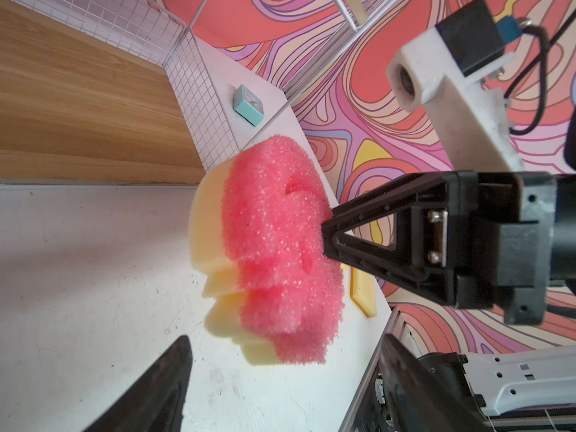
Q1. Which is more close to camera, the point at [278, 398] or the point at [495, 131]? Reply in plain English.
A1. The point at [495, 131] is closest.

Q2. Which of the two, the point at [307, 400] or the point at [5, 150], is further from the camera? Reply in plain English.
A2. The point at [307, 400] is further.

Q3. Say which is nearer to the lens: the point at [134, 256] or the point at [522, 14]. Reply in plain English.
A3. The point at [134, 256], it seems.

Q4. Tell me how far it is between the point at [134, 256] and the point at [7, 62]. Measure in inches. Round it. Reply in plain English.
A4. Straight line: 7 in.

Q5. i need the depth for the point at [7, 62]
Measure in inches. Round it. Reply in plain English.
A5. Somewhere near 8 in.

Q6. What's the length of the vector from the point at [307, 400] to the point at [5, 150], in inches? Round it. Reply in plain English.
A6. Close to 15 in.

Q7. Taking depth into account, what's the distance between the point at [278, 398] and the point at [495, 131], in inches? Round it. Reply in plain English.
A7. Roughly 12 in.

